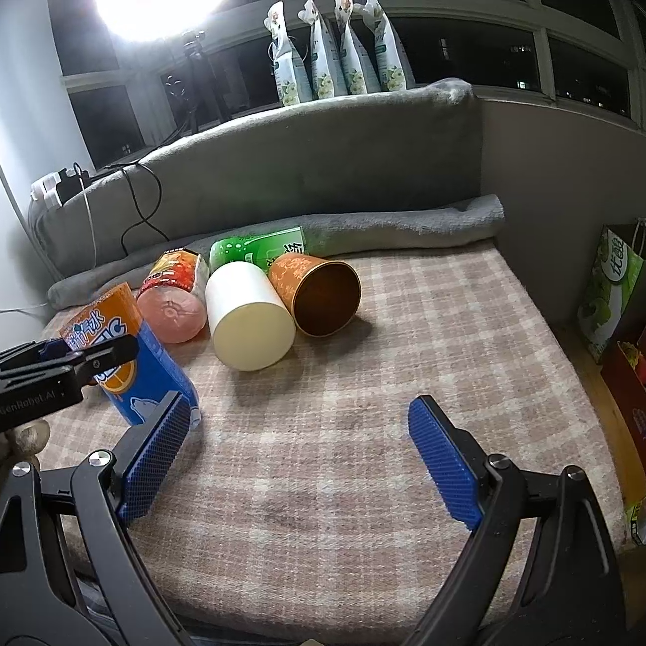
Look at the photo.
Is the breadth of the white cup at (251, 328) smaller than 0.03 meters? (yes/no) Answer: No
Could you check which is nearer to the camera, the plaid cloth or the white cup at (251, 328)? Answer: The plaid cloth
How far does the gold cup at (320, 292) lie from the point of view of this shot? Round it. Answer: 0.30 meters
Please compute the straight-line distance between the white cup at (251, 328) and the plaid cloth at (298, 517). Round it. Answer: 0.15 meters
